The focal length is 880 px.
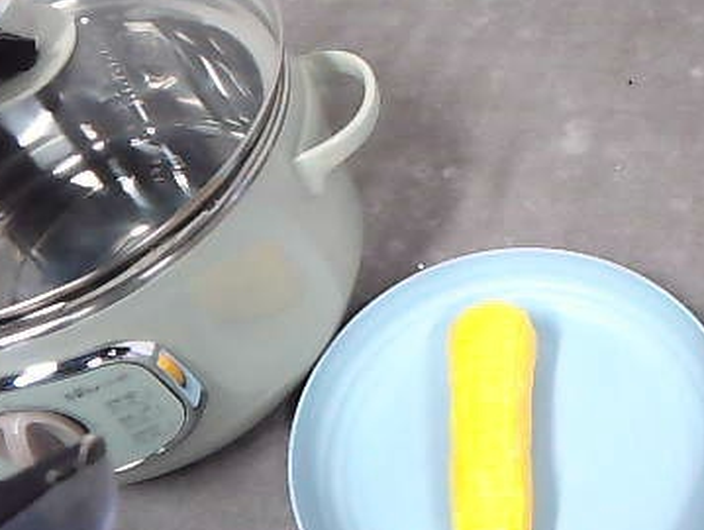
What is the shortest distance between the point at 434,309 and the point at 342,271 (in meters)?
0.051

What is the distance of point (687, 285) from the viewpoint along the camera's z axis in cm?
43.1

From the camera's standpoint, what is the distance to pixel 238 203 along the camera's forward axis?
0.363m

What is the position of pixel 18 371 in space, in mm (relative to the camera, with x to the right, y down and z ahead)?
(-128, 41, 353)

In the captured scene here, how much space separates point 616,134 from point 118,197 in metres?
0.292

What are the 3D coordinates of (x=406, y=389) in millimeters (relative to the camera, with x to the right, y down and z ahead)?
(27, 62, 433)

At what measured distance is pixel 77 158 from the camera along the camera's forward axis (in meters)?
0.515

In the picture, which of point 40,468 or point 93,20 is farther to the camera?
point 93,20

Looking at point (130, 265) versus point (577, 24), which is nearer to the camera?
point (130, 265)

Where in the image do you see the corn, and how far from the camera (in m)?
(493, 440), 0.366 m

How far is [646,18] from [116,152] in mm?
340

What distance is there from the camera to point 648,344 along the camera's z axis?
408mm

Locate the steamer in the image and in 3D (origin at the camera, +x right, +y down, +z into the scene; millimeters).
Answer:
(253,293), at (-42, 12, 384)

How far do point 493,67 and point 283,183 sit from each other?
0.248 metres

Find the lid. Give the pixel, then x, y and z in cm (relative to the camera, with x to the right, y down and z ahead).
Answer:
(97, 116), at (-14.1, -8.2, 50.9)

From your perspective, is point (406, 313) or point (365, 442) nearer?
point (365, 442)

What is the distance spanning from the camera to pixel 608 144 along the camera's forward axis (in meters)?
0.506

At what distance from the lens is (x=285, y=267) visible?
39.6 centimetres

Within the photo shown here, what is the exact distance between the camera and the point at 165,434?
1.272ft

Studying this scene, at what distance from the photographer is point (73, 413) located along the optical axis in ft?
1.201

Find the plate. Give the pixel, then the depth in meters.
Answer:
(646, 391), 0.397 meters
